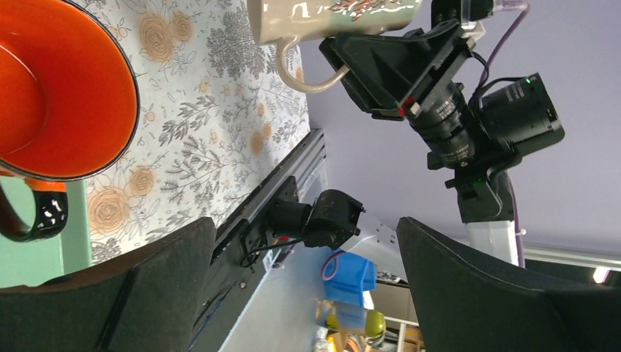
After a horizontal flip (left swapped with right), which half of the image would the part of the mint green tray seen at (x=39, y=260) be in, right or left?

right

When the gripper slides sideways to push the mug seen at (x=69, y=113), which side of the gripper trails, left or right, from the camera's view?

right

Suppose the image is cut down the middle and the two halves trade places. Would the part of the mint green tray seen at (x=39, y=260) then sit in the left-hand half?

no

